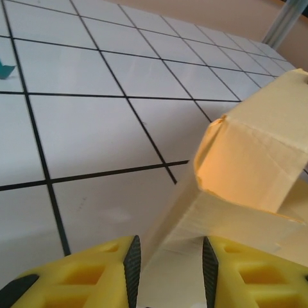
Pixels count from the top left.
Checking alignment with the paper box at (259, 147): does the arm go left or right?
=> right
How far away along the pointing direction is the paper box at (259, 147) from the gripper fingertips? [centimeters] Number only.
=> 2.3
